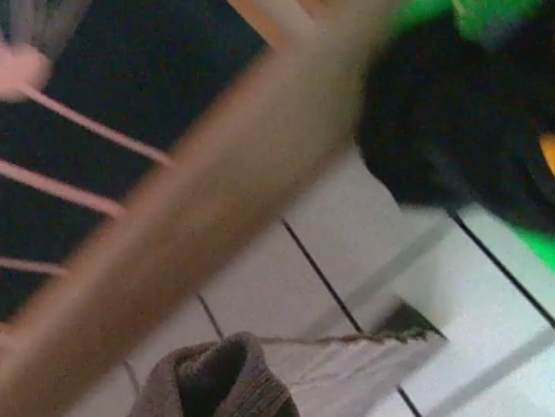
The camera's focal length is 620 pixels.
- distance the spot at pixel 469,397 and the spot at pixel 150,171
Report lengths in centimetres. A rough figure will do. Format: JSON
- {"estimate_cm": 27}
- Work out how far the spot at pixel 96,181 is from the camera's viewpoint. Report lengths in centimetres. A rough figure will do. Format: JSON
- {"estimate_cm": 44}
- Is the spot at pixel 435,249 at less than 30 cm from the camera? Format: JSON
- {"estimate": false}
